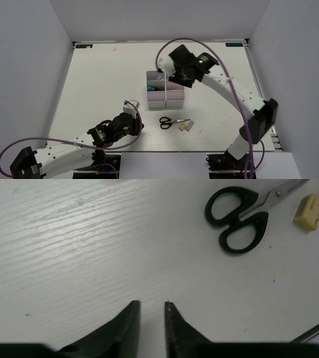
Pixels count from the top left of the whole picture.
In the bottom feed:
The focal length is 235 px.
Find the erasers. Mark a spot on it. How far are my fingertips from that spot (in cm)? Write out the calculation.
Where the fingertips would meet: at (151, 307), depth ≈ 14.9 cm
Erasers: at (309, 212), depth ≈ 23.8 cm
Ahead = object depth - fingertip depth = 23.8 - 14.9 = 8.9 cm
Right of the fingertips ≈ 15.9 cm
Down from the fingertips ≈ -8.7 cm
Straight-line distance = sqrt(ahead^2 + right^2 + down^2) = sqrt(8.9^2 + 15.9^2 + (-8.7)^2) = 20.2 cm
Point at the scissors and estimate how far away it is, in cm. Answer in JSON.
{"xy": [238, 212], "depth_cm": 22.3}
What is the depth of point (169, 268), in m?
0.210
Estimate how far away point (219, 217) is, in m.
0.224
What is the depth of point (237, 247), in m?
0.229
